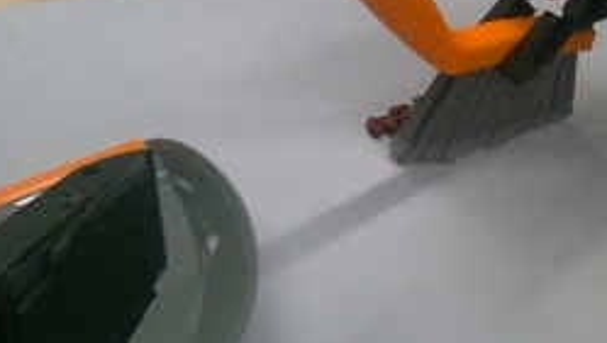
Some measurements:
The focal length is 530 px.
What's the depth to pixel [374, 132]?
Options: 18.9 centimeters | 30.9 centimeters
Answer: 30.9 centimeters
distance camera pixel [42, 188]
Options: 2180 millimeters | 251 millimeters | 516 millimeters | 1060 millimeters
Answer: 251 millimeters
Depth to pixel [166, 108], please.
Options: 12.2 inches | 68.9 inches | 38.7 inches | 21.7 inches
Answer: 12.2 inches
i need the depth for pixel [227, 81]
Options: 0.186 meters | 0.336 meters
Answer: 0.336 meters
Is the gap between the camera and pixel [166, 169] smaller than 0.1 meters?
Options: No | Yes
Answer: No
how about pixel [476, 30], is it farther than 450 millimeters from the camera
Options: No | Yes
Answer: No
